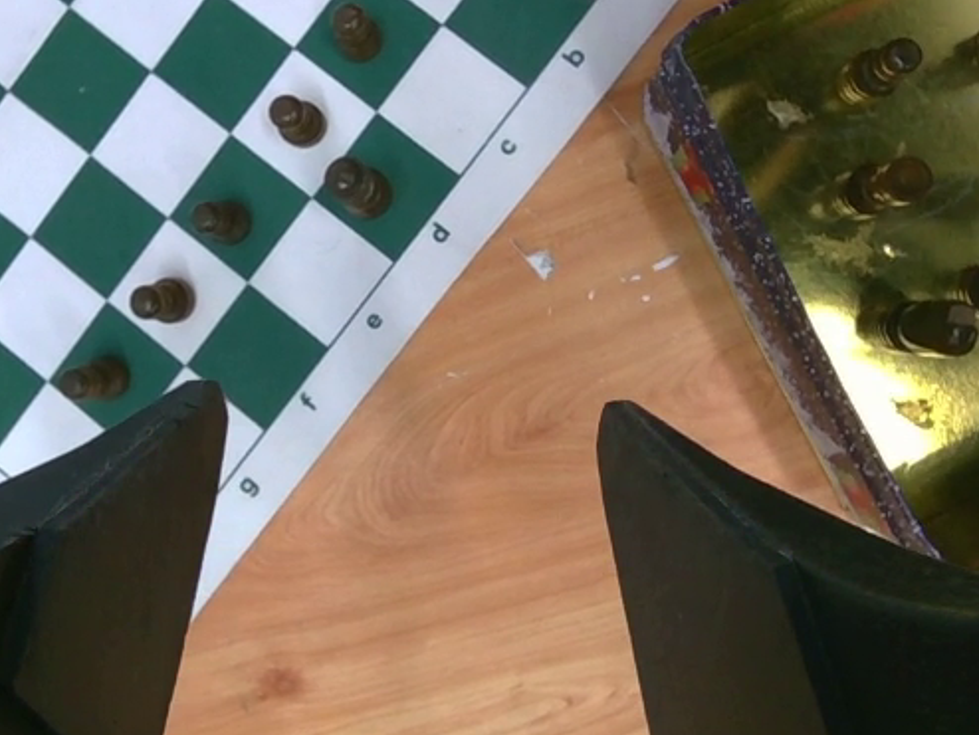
From the lens, the board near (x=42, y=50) is about 12.0 in away.
The lateral correction needed for the board is to the left.
